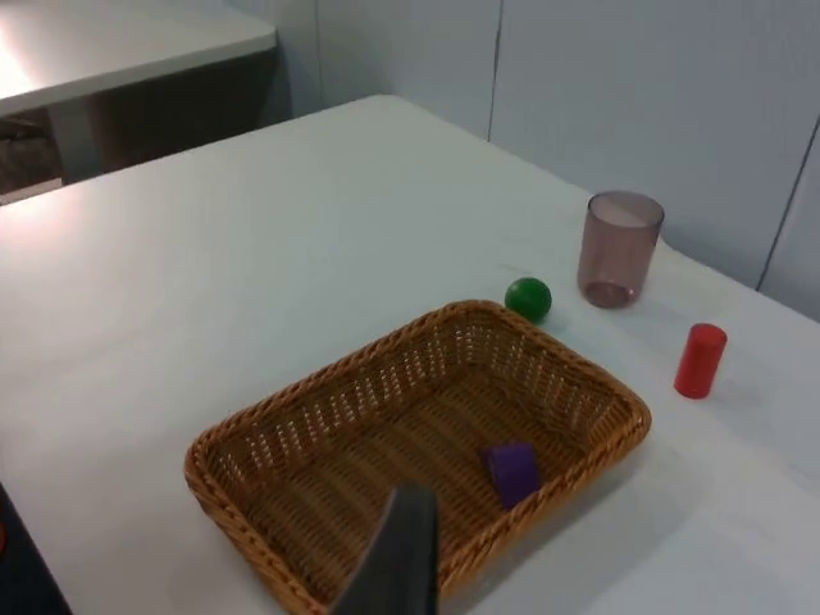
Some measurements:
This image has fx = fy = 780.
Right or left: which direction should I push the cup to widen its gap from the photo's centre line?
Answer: right
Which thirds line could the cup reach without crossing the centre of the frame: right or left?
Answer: right
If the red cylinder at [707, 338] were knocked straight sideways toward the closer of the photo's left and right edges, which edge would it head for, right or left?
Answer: right
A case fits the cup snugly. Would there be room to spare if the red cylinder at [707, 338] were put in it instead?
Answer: yes
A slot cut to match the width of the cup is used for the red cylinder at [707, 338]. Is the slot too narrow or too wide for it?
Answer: too wide
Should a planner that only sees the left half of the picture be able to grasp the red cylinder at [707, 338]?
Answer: no
